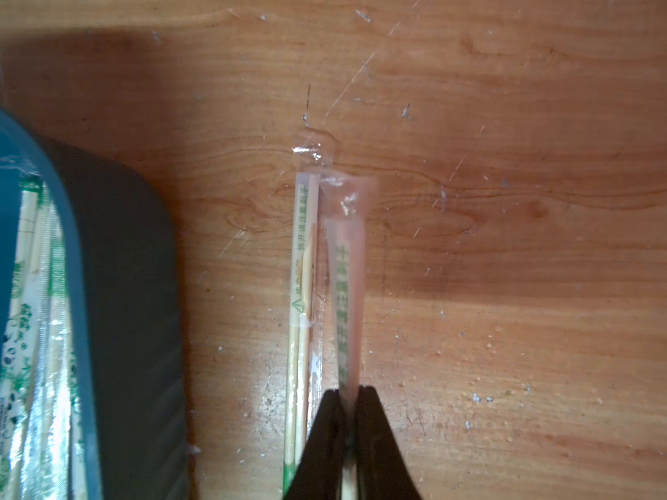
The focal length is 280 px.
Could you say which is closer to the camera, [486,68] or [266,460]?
[486,68]

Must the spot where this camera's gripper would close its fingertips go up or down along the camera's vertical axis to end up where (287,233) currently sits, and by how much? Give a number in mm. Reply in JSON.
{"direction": "up", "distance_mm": 57}

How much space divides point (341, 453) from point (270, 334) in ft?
0.293

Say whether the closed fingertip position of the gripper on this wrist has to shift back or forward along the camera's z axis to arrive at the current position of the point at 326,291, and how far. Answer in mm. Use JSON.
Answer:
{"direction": "forward", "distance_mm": 55}

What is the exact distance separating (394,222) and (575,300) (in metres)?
0.098

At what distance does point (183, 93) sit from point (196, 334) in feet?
0.399

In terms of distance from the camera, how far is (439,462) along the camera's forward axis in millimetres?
152

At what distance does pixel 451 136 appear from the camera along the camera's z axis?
13.6cm

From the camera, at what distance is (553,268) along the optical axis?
13.5cm

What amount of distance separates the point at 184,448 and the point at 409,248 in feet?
0.532

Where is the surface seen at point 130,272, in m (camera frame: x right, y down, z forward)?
(-0.084, 0.009, 0.122)

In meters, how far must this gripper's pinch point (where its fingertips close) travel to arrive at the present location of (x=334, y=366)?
0.059

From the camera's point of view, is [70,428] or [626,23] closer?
[626,23]

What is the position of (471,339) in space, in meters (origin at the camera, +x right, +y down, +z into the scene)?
(0.072, 0.044, 0.143)

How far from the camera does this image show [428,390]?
14.9cm

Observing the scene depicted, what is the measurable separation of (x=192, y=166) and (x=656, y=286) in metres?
0.244

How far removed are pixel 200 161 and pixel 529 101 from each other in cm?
17.0

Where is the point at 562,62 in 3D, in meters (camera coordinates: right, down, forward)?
(0.110, -0.084, 0.126)

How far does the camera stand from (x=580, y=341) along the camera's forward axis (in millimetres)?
136

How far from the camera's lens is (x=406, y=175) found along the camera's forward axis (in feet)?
0.460

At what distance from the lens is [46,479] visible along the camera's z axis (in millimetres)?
171

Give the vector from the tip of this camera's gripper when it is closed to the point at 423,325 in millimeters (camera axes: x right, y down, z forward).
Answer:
(41, -12, 50)

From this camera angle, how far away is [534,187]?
13.3 cm

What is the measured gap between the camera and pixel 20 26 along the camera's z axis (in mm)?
161

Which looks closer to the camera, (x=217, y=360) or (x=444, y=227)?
(x=444, y=227)
